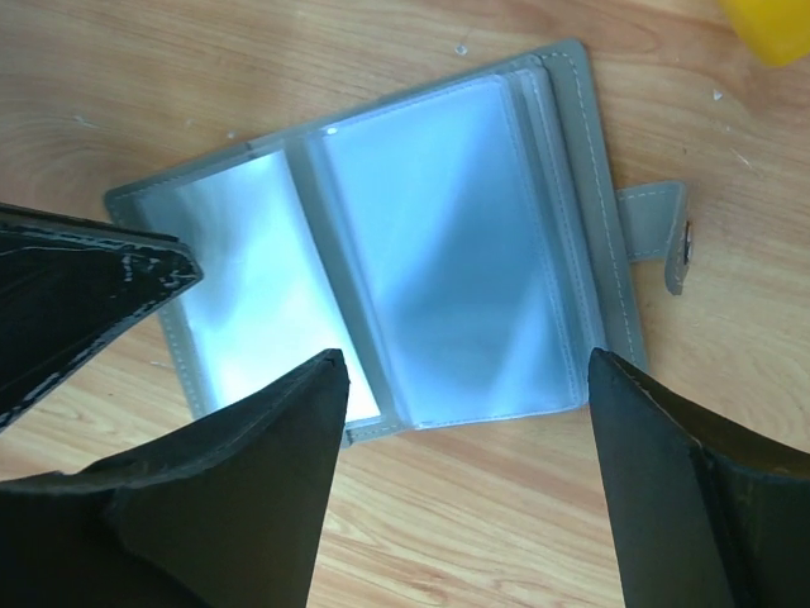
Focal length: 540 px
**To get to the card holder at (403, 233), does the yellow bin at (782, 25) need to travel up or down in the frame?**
down

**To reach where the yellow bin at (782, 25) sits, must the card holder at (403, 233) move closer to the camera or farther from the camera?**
closer

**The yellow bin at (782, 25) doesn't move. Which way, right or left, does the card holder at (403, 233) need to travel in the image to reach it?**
right

